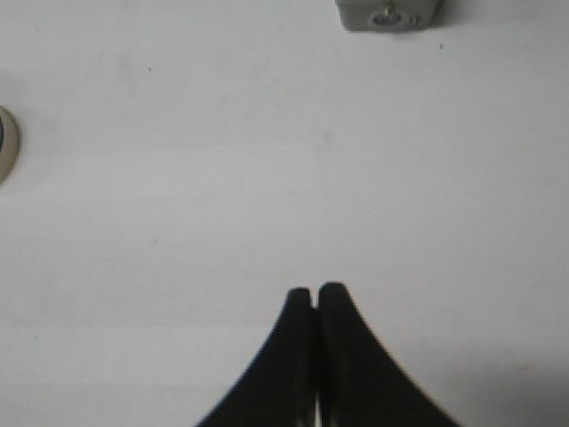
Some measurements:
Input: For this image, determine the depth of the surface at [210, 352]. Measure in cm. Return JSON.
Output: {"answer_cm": 31.6}
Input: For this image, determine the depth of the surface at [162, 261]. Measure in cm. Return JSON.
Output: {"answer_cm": 33.2}
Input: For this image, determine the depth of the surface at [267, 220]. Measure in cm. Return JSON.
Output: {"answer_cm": 32.8}
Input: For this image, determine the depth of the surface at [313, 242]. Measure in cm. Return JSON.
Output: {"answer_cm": 32.1}
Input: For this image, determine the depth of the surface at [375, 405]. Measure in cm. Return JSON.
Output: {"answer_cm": 7.4}
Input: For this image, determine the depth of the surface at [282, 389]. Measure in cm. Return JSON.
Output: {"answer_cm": 7.8}
